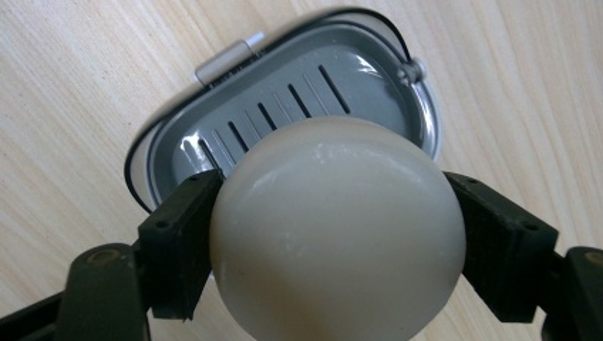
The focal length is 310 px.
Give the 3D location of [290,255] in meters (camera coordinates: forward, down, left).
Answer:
(0.075, 0.020, 0.002)

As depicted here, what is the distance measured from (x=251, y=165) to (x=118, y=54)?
128mm

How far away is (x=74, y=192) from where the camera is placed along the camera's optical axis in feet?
0.568

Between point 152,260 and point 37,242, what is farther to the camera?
point 37,242

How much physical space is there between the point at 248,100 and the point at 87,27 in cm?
8.7

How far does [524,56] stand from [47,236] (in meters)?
0.296

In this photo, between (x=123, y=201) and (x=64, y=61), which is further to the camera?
(x=123, y=201)

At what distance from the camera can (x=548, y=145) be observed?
0.195m

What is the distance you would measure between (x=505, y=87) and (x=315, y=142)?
0.167 metres

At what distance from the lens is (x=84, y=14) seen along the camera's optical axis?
14.9 cm

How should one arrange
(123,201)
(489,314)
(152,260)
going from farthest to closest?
(489,314) > (123,201) > (152,260)

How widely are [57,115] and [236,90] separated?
0.097 metres

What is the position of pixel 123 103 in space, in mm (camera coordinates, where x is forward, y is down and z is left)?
(162, -36, 94)

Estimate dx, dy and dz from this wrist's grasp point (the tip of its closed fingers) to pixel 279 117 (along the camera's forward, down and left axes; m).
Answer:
(0.047, -0.036, 0.020)

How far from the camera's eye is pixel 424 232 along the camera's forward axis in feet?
0.243

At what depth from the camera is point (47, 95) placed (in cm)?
15.8

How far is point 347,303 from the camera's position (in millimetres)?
78

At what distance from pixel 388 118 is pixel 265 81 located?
7.0 centimetres

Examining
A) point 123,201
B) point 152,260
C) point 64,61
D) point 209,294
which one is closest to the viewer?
point 152,260

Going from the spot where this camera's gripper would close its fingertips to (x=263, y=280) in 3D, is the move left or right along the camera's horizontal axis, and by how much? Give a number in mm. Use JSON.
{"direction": "left", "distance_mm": 18}

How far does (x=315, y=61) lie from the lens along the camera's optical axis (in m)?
0.157

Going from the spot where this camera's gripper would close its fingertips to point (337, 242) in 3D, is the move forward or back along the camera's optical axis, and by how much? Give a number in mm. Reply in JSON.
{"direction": "back", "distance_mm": 39}

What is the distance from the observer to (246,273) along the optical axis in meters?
0.077

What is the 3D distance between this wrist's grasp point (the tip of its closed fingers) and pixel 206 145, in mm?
74

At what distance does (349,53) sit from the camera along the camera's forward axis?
0.159 m

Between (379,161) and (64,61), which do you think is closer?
(379,161)

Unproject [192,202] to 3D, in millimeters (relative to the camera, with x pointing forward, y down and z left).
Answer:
(78, 8, 27)
